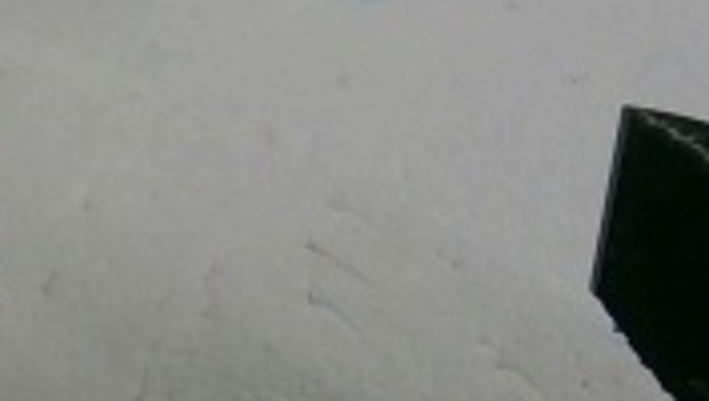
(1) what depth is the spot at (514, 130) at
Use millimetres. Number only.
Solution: 181
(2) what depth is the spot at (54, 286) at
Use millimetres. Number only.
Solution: 146
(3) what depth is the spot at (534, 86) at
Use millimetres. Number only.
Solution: 190
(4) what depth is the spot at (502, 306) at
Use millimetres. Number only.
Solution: 155
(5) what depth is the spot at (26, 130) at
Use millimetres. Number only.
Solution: 166
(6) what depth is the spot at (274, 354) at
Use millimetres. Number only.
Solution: 144
